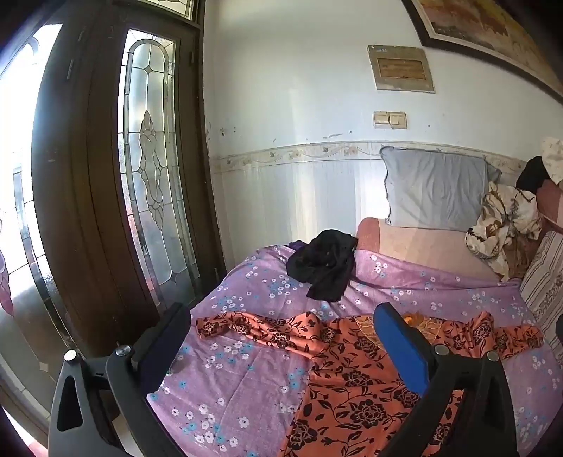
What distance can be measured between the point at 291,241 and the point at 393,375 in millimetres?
925

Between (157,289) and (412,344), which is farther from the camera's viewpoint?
(157,289)

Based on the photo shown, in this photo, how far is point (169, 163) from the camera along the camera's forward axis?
904mm

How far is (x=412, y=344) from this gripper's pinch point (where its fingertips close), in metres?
0.08

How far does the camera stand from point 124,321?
0.69m

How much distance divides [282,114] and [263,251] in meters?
0.73

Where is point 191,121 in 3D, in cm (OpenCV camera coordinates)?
(-48.7, -66.0, 97.6)

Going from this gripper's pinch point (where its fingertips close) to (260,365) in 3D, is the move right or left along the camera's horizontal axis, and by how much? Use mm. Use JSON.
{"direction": "left", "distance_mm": 49}

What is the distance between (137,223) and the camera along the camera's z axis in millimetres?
774

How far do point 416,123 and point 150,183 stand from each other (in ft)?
4.17

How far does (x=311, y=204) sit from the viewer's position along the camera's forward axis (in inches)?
43.69

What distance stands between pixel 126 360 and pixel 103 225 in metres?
0.84

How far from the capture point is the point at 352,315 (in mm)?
621

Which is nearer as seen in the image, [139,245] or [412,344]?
[412,344]

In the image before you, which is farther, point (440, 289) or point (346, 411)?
point (440, 289)

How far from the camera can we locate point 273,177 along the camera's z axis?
1136mm

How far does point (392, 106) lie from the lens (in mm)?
785

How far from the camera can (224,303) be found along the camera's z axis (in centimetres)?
73.2

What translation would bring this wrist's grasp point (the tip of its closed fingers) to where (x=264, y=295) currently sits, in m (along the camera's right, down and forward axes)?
(-0.060, 0.159, 0.637)

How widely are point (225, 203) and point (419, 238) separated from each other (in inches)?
42.74

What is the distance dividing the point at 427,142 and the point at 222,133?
3.689ft

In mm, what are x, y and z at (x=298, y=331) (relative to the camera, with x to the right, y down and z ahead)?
(51, 248, 563)

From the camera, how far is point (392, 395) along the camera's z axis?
322 millimetres

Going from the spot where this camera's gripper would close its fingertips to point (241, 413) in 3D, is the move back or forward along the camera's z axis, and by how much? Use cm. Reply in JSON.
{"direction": "forward", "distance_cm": 20.3}

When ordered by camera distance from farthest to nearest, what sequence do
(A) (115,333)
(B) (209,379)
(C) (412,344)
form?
1. (A) (115,333)
2. (B) (209,379)
3. (C) (412,344)

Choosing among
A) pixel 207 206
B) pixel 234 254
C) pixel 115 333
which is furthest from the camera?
pixel 234 254

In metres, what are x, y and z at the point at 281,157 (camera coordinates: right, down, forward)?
(0.006, -0.446, 1.079)
